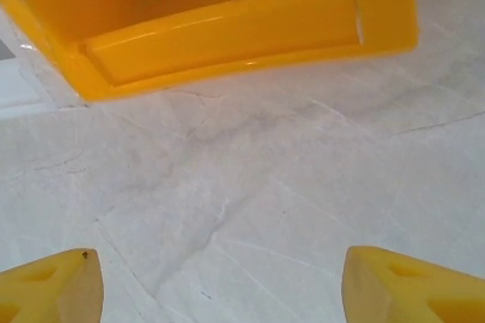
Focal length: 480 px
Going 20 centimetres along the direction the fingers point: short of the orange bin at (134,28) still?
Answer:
No
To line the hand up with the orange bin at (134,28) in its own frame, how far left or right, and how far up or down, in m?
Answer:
left 0.028 / up 0.022
